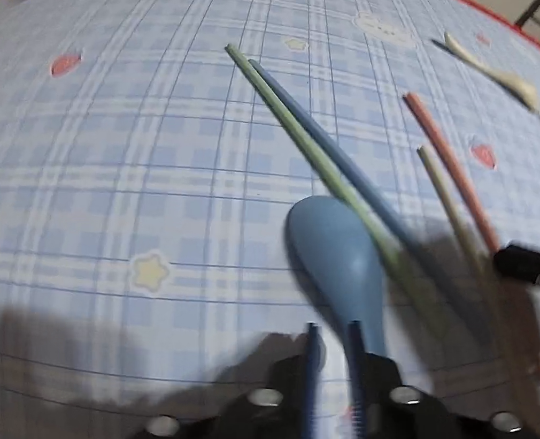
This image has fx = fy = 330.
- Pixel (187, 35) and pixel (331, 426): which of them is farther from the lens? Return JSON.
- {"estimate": "pixel (187, 35)"}
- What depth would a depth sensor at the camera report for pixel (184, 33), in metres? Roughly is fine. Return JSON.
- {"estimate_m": 0.21}
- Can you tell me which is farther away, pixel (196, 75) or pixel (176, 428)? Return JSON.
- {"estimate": "pixel (196, 75)"}
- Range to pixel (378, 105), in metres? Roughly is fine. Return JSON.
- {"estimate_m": 0.21}
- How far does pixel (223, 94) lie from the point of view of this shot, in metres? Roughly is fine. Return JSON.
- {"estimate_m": 0.19}
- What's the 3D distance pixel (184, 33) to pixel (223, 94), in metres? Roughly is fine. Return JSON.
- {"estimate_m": 0.08}
